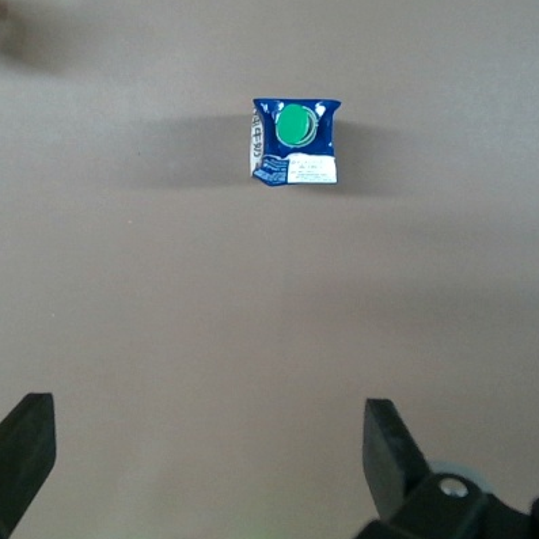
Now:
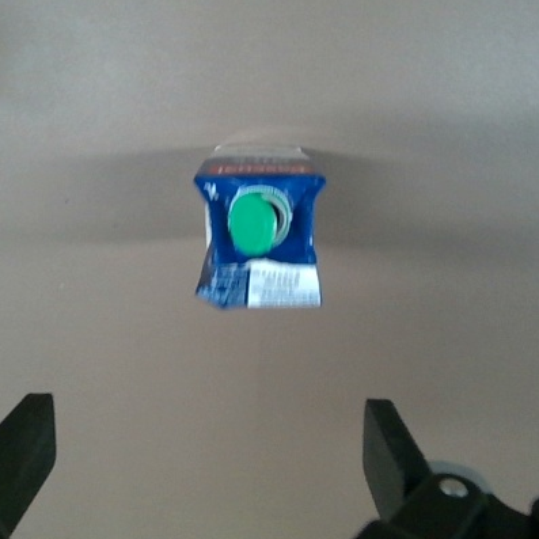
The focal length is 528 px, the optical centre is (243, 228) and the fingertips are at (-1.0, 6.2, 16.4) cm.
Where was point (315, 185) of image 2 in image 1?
[333, 106]
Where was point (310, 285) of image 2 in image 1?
[329, 170]
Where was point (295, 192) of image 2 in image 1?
[320, 110]
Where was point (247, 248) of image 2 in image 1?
[288, 141]
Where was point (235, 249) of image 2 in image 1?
[280, 145]
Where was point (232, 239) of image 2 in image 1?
[278, 138]
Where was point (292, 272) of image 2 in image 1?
[317, 161]
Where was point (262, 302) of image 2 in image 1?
[297, 180]
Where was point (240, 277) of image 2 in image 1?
[283, 165]
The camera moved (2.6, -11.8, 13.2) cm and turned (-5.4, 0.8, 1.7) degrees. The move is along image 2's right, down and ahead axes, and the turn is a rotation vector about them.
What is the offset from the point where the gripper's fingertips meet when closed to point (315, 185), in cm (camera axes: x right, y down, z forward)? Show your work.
Match in image 1: (333, 106)
Lens distortion: small
Without the rotation = (333, 106) rotated by (5.4, -0.8, -1.7) degrees = (323, 50)
Parallax in y = 50 - 185 = -135 px
Pixels from centre = 50 - 228 = -178 px
Depth = (focal length * move down - pixels from centre * move ahead) / parallax = (528 * (-11.8) - (-178) * 13.2) / (-135) = (-6230.4 - (-2349.6)) / (-135) = -3880.8 / (-135) = 28.7 cm
Right of the camera = (x - centre x) * depth / focal length = (315 - 243) * 28.7 / 528 = 3.9 cm
Down from the camera = (y - centre y) * depth / focal length = (185 - 228) * 28.7 / 528 = -2.3 cm
From the fingertips = (right, down, depth) - fingertips = (3.9, -2.3, 28.7) - (-1.0, 6.2, 16.4) = (4.9, -8.5, 12.3) cm
Between the fingers? no
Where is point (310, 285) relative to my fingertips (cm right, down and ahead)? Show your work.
Match in image 1: (329, 170)
Lens distortion: small
Without the rotation = (329, 170) rotated by (5.4, -0.8, -1.7) degrees = (320, 117)
Parallax in y = 117 - 285 = -168 px
Pixels from centre = 117 - 228 = -111 px
Depth = (focal length * move down - pixels from centre * move ahead) / parallax = (528 * (-11.8) - (-111) * 13.2) / (-168) = (-6230.4 - (-1465.2)) / (-168) = -4765.2 / (-168) = 28.4 cm
Right of the camera = (x - centre x) * depth / focal length = (310 - 243) * 28.4 / 528 = 3.6 cm
Down from the camera = (y - centre y) * depth / focal length = (285 - 228) * 28.4 / 528 = 3.1 cm
From the fingertips = (right, down, depth) - fingertips = (3.6, 3.1, 28.4) - (-1.0, 6.2, 16.4) = (4.6, -3.1, 12.0) cm
Between the fingers? no
